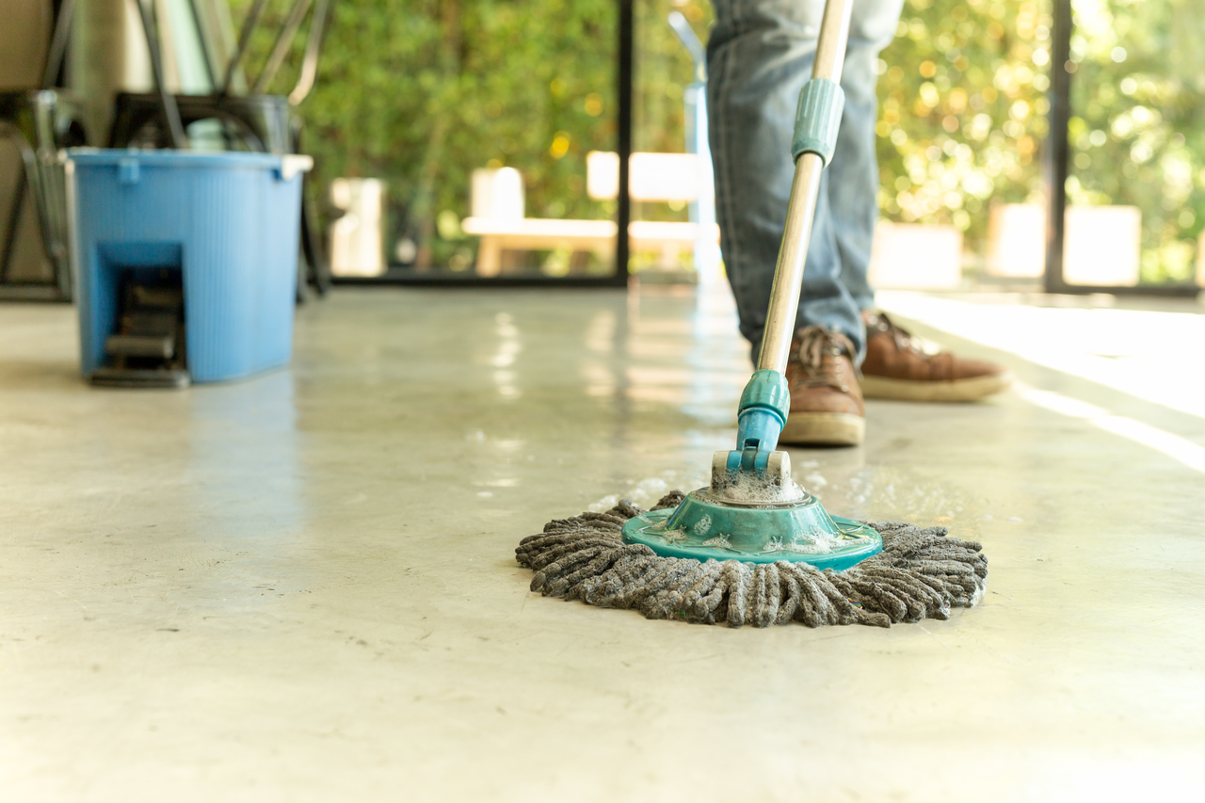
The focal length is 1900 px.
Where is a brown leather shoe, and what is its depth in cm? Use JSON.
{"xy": [921, 368], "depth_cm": 229.9}
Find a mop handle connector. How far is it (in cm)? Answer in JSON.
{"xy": [761, 416], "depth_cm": 137.0}
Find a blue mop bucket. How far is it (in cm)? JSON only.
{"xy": [196, 243], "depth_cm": 239.3}
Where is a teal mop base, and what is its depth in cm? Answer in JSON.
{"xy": [753, 532], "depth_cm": 133.4}
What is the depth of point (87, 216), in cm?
237.8
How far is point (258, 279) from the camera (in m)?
2.520
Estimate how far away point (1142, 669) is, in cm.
120.5
